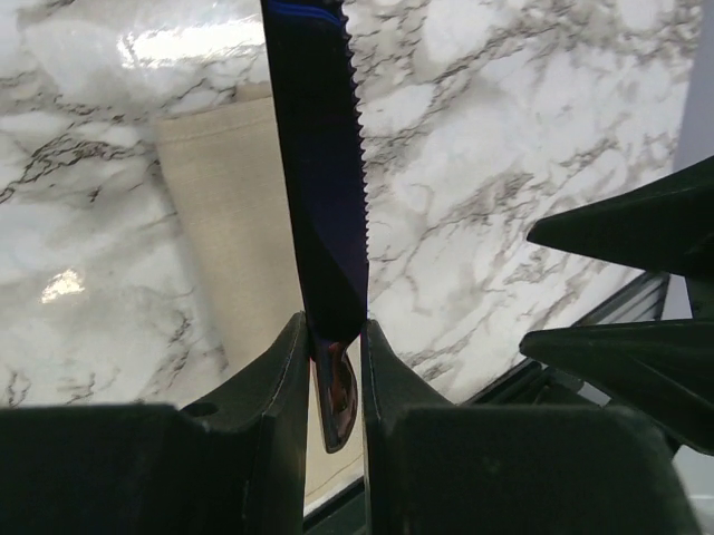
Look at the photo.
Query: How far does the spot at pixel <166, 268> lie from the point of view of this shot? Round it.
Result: 9 inches.
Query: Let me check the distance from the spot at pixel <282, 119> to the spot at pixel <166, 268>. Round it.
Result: Looks like 6 inches.
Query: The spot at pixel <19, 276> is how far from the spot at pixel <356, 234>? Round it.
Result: Best guess: 7 inches.
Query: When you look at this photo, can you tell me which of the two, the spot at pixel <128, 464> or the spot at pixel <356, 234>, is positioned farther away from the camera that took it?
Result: The spot at pixel <356, 234>, by depth.
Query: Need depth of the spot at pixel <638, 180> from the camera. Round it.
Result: Its depth is about 20 inches.
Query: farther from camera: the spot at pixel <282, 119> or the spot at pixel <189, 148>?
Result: My answer is the spot at pixel <189, 148>.
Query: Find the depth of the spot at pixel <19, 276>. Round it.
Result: Roughly 8 inches from the viewpoint.
